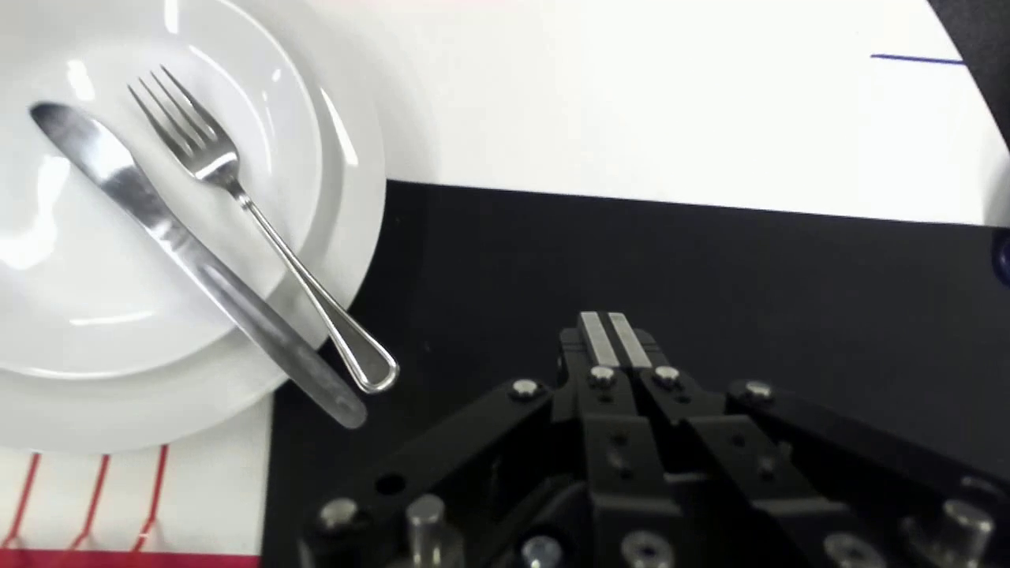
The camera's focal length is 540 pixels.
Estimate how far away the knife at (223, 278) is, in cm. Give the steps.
Actual size ≈ 20.9 cm
Edges: (47, 102), (365, 420)
Size in the image = sqrt((365 - 47)^2 + (420 - 102)^2) = 450 px
Depth = focal length * actual size / size in the image = 540 * 20.9 / 450 = 25.1 cm
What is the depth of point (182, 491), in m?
0.25
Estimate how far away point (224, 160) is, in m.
0.25
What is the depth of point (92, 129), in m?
0.25
